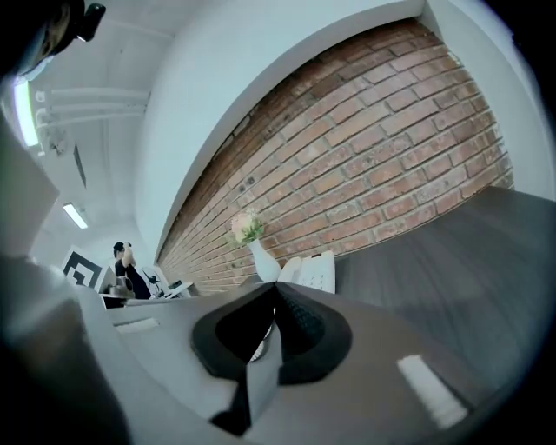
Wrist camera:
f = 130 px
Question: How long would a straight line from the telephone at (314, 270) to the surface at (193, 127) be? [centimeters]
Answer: roughly 79.9 cm

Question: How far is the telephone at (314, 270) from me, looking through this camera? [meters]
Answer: roughly 0.356 m

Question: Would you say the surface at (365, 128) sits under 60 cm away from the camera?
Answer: yes

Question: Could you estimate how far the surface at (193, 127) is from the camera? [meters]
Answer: roughly 0.496 m

